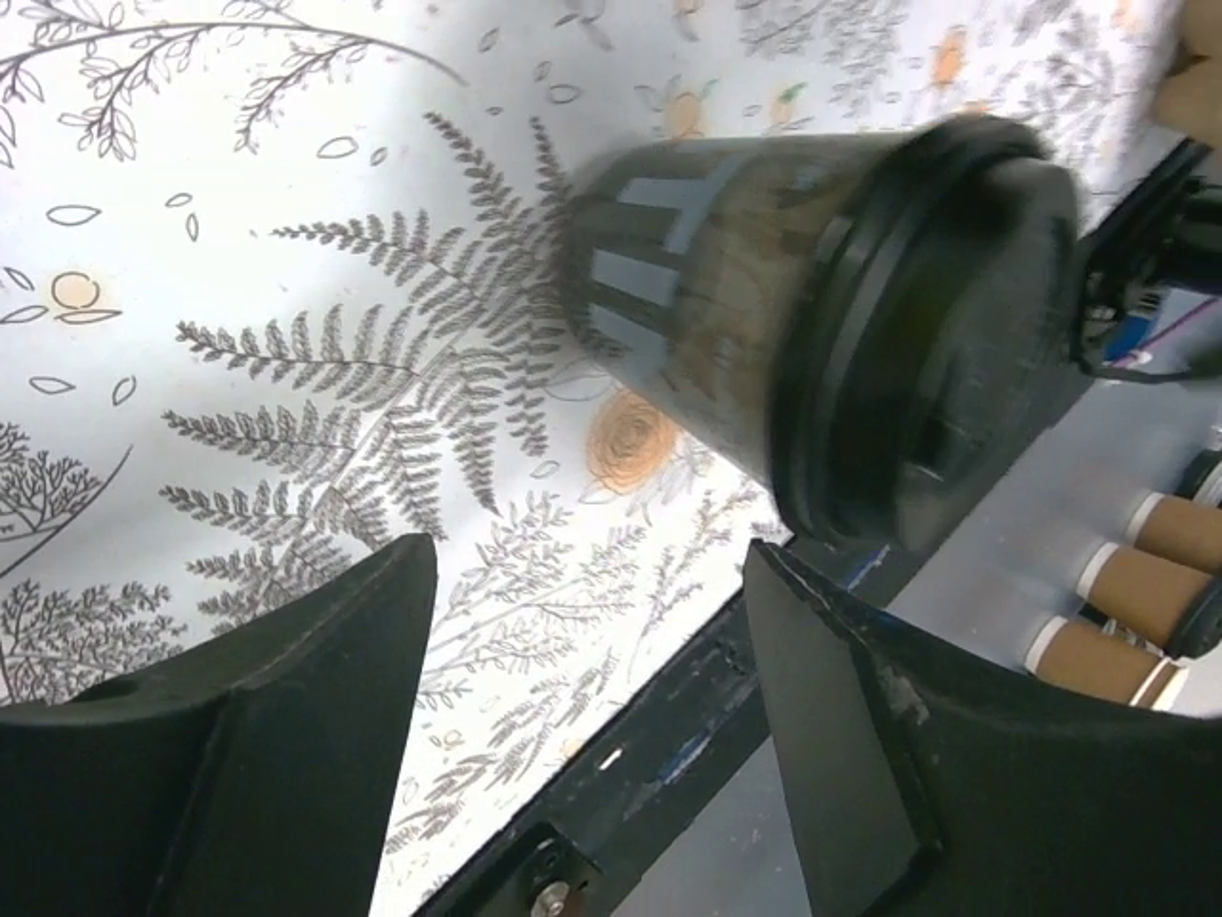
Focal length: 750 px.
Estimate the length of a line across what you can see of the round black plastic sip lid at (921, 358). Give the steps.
Real span ~ 8.0 cm
Endpoints: (862, 538), (1002, 119)
Span in pixels = sqrt((1002 - 862)**2 + (538 - 119)**2) = 442 px
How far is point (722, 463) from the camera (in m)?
0.29
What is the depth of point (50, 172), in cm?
13.2
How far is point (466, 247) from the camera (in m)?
0.19
